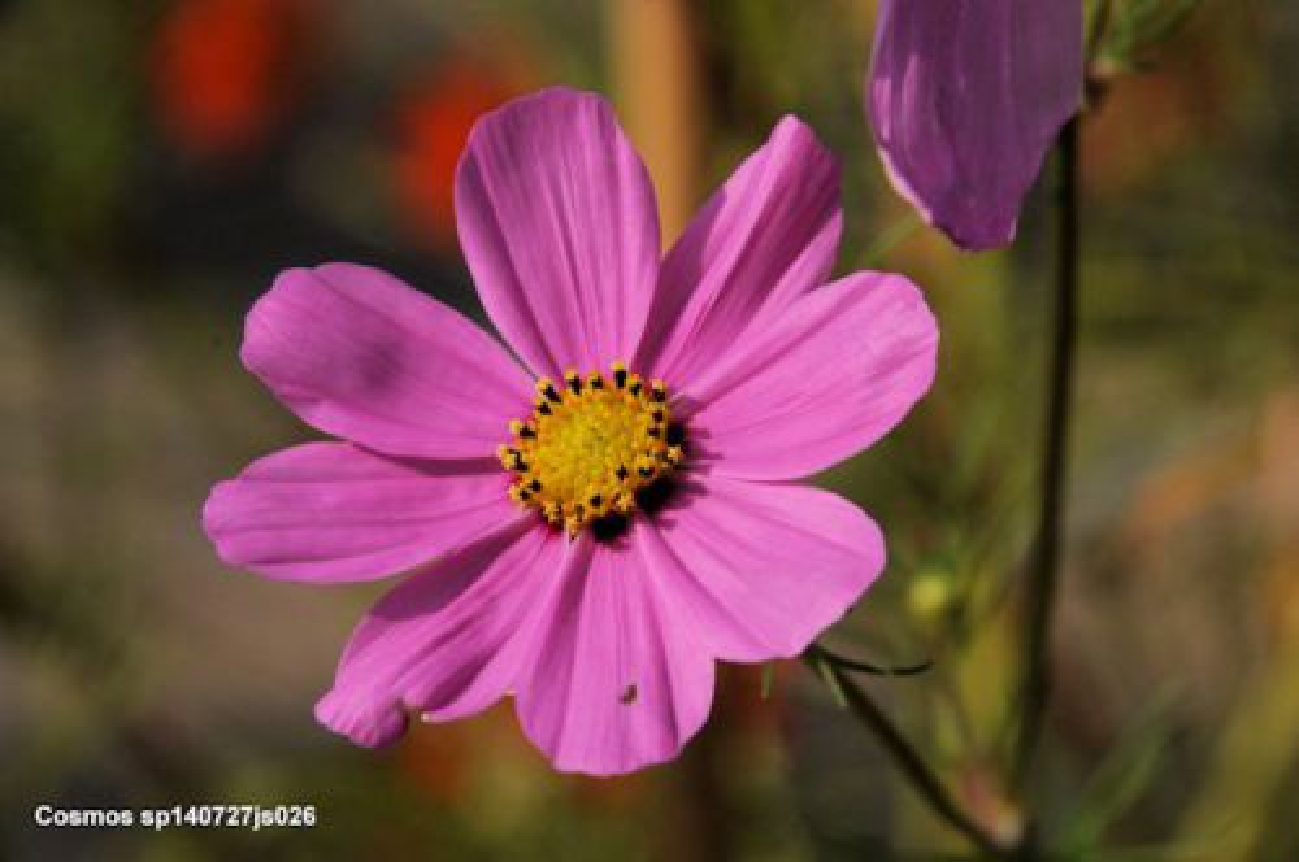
How far does the pink petal at (349, 512) extend at its longest?
2.9cm
width check, the pink cosmos flower at (583, 442) vs 3.4cm: is it wider
yes
The flower disc floret width?
1.8cm
What's the depth of the green stem at (1053, 471) in this frame?
28.9cm
